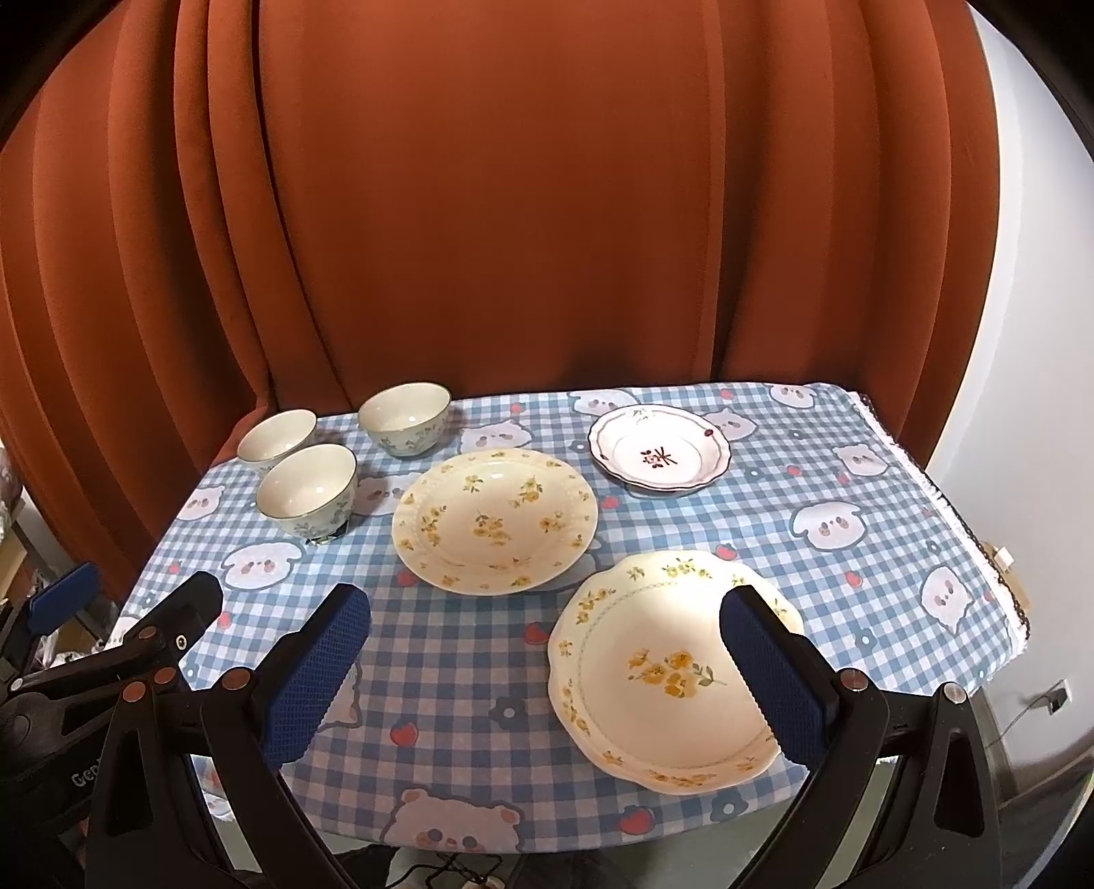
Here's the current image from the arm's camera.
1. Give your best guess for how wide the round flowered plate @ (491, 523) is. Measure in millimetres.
approx. 203 millimetres
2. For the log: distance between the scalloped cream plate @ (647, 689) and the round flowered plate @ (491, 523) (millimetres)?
approx. 234 millimetres
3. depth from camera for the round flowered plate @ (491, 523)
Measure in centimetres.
approx. 44.2 centimetres
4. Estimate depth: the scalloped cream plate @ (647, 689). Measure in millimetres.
approx. 290 millimetres
